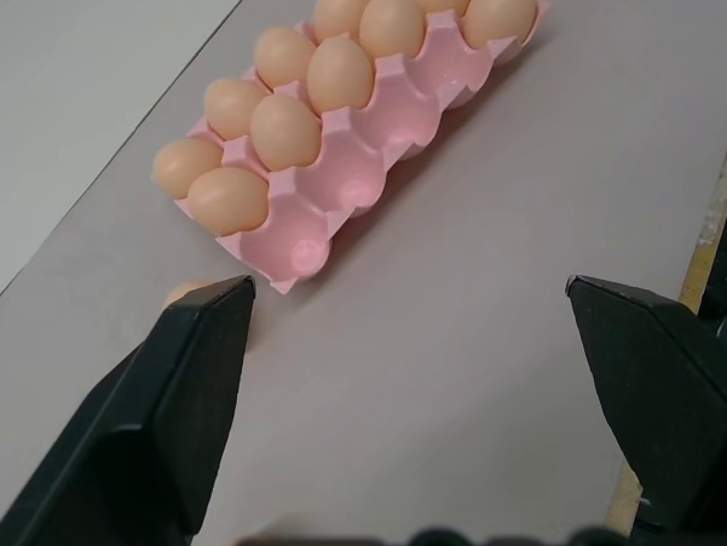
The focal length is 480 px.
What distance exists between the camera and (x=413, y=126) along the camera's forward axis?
0.871 feet

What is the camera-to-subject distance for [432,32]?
0.271 meters

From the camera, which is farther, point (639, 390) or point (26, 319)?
point (26, 319)

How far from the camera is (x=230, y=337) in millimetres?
86

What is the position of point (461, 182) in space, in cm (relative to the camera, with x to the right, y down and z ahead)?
(5.4, -5.0, 26.1)

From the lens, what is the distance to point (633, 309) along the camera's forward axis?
8.0 centimetres

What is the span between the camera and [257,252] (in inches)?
10.09

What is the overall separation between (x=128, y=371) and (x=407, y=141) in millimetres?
226

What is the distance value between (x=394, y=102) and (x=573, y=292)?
0.195m

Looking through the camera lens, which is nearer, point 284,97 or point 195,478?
point 195,478

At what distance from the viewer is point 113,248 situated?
1.039 ft

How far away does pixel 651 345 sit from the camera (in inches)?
2.91

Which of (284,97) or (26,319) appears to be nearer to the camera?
(284,97)

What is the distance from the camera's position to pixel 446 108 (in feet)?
0.871

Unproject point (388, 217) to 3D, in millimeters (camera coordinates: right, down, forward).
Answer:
(14, -31, 266)

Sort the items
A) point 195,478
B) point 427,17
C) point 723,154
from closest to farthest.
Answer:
point 195,478
point 723,154
point 427,17

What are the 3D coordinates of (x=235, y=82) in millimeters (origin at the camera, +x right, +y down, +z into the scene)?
(-77, -115, 285)

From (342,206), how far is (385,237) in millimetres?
29

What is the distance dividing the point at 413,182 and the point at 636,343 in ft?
0.669

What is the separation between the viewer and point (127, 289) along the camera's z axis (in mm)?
297

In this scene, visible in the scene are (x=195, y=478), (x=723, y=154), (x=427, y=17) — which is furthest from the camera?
(x=427, y=17)

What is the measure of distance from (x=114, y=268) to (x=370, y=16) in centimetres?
22.4
